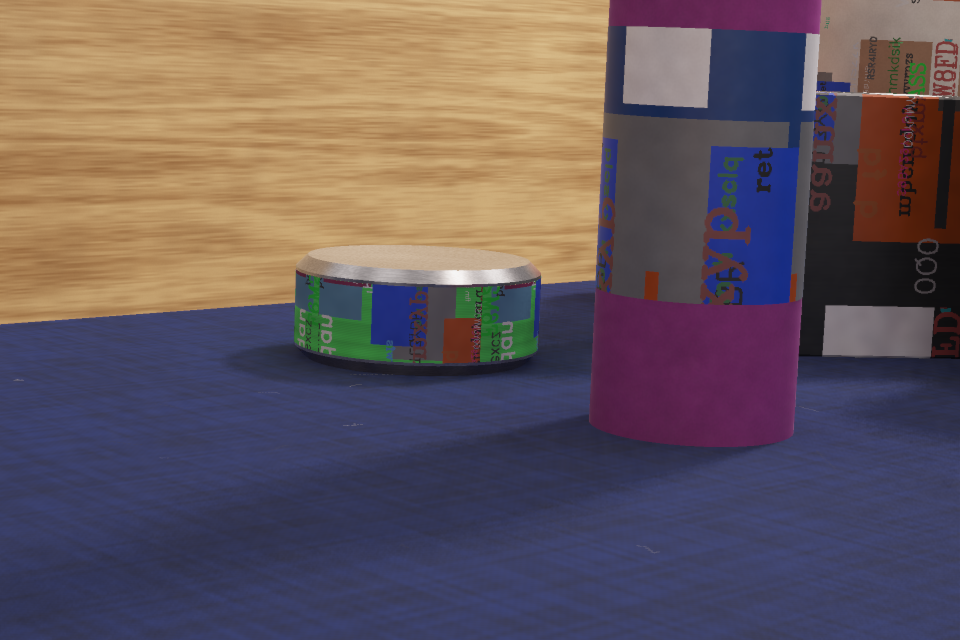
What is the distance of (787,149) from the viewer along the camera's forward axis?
518 millimetres

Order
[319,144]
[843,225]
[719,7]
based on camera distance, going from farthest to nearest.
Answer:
[319,144] > [843,225] > [719,7]

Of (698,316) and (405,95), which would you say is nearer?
(698,316)

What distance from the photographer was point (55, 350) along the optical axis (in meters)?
0.638

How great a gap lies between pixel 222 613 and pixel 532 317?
297 mm

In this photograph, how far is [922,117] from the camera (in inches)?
26.89

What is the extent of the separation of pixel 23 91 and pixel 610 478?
0.654m

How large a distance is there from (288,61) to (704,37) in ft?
2.238

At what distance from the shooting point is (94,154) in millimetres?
1078

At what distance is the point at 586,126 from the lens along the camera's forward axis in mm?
1342

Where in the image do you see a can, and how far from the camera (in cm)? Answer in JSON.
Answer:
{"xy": [417, 309], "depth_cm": 61.0}

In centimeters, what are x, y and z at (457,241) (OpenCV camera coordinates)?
(-1.5, -5.3, 127.4)

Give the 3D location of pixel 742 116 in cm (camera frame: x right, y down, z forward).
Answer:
(7.1, -5.5, 51.0)

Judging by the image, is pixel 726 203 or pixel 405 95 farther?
pixel 405 95

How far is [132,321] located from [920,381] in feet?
0.955

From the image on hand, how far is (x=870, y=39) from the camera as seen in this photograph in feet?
2.627

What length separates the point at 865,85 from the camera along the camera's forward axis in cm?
80.4

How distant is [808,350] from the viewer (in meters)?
0.690
